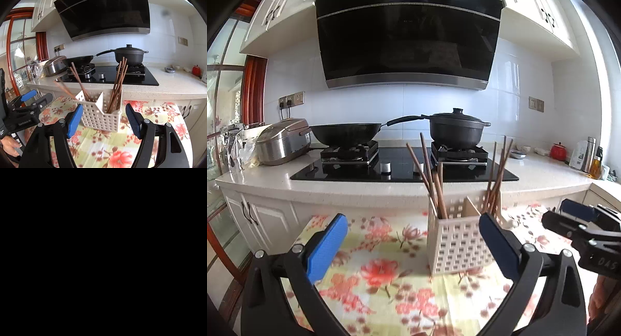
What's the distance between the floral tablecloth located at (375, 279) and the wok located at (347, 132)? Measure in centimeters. 45.6 cm
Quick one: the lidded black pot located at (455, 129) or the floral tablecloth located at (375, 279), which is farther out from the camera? the lidded black pot
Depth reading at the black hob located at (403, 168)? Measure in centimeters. 54.7 cm
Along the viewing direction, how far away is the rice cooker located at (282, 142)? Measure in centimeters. 57.5 cm
